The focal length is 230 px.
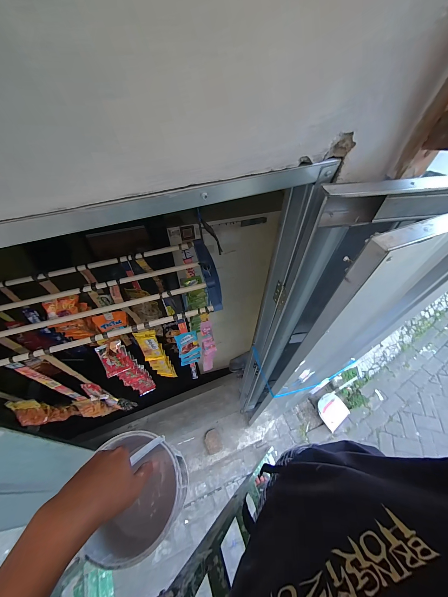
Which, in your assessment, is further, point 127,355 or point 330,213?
point 127,355

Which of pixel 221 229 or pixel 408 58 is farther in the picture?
pixel 221 229

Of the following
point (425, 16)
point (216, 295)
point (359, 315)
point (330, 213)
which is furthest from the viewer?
point (216, 295)

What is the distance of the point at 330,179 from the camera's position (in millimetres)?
416

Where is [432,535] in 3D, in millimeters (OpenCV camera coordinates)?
(194, 220, 215)

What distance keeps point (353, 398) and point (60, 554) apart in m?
2.601

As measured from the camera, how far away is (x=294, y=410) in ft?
7.104

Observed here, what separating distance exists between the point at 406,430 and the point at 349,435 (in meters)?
0.531

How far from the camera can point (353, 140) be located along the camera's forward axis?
14.44 inches

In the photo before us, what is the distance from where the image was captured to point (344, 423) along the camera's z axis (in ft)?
6.964

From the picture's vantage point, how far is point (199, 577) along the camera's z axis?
35.3 centimetres

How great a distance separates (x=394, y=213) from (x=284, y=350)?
2.090 feet

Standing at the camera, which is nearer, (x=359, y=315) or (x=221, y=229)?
(x=359, y=315)

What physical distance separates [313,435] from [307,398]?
0.308 metres

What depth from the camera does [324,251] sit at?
556mm

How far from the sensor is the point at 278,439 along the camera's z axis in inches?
81.37

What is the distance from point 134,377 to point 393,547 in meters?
0.786

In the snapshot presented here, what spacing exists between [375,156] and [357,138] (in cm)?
7.3

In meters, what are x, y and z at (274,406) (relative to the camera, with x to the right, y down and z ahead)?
(0.460, 0.993, 2.127)

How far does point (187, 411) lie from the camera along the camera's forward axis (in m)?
2.172

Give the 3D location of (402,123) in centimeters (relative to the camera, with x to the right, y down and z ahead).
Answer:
(29.1, -28.5, 37.7)

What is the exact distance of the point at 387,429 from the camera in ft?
6.832

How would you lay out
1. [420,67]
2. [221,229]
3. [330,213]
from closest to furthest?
[420,67] < [330,213] < [221,229]
